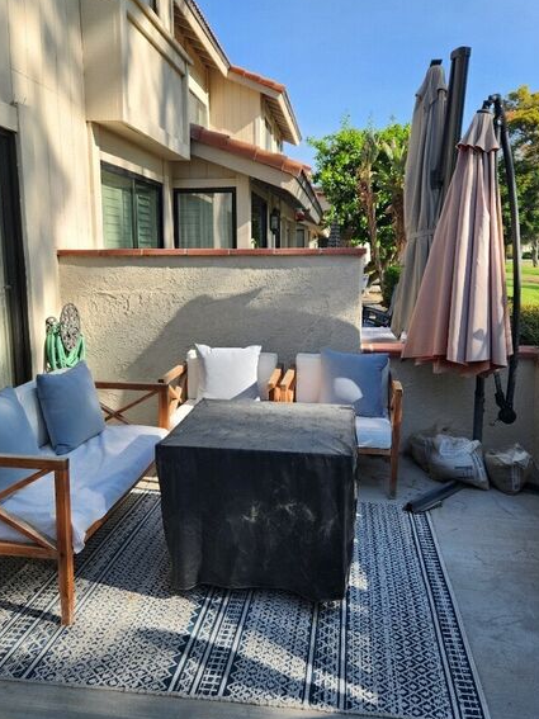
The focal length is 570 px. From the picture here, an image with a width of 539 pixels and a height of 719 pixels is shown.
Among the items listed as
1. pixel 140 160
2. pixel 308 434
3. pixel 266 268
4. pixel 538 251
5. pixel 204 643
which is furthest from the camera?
pixel 538 251

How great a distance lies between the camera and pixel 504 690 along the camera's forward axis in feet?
7.86

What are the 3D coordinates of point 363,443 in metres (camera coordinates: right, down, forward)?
(0.71, 0.63, 4.32)

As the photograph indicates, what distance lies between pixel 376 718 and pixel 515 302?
3.29 m

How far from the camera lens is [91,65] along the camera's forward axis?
5532mm

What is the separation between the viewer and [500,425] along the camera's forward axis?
5.18 metres

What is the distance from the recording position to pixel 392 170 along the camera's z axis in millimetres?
16134

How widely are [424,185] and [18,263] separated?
339 cm

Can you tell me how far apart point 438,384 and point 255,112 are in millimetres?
8261

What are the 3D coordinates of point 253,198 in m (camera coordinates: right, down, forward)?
(-0.26, -2.51, 8.90)

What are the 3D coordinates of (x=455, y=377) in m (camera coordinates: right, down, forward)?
(1.68, 0.16, 5.15)

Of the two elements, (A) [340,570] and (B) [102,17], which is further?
(B) [102,17]

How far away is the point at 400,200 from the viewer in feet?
53.0

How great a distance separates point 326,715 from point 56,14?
564 cm

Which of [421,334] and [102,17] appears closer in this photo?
[421,334]

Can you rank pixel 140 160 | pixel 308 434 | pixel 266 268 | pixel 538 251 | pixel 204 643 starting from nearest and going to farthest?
pixel 204 643, pixel 308 434, pixel 266 268, pixel 140 160, pixel 538 251

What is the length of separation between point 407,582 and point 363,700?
99cm

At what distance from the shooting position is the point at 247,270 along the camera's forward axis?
524cm

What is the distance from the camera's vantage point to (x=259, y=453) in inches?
114

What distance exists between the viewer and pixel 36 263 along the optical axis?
485 centimetres

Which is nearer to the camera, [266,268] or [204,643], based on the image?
[204,643]

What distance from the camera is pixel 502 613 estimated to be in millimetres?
2940

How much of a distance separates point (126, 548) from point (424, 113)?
156 inches
